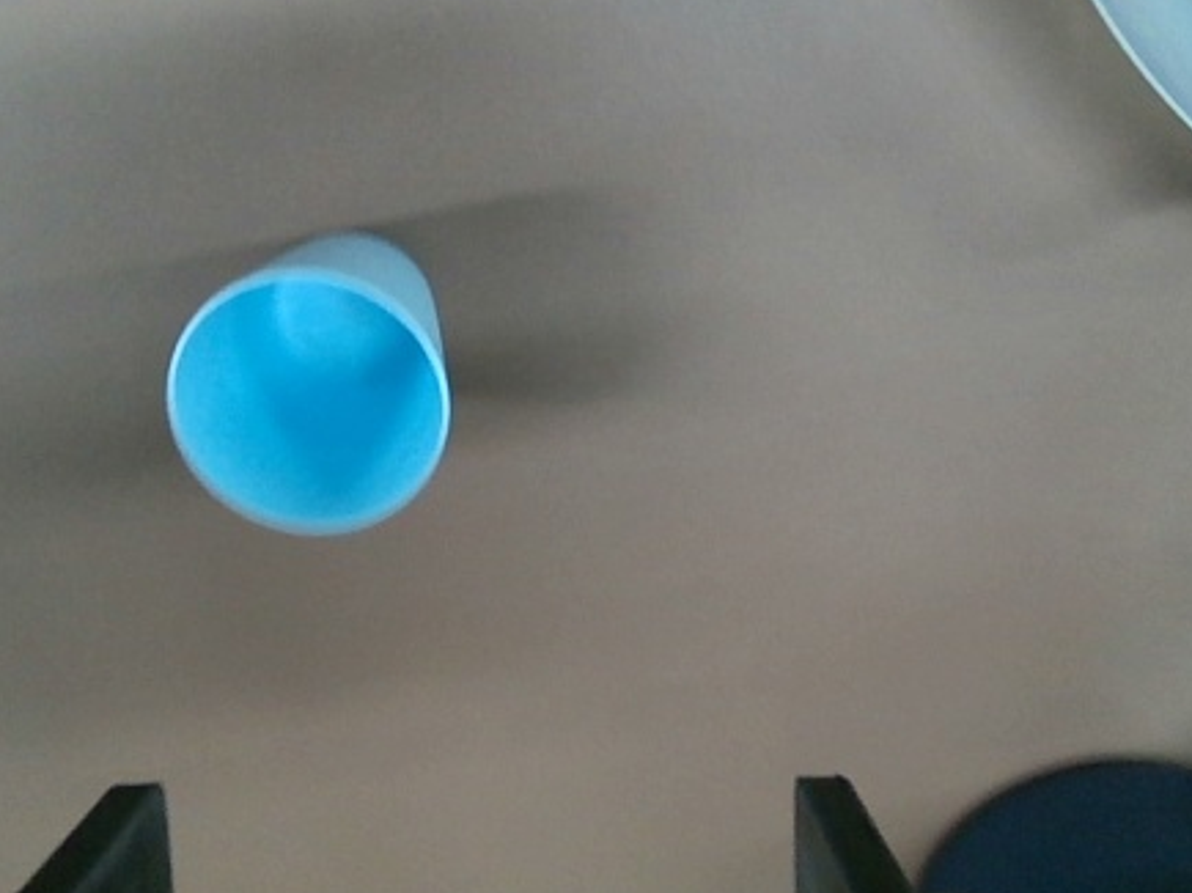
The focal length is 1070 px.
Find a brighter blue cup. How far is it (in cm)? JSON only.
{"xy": [308, 399], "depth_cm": 36.1}
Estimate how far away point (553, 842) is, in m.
0.461
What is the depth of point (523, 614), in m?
0.414
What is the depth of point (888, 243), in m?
0.360
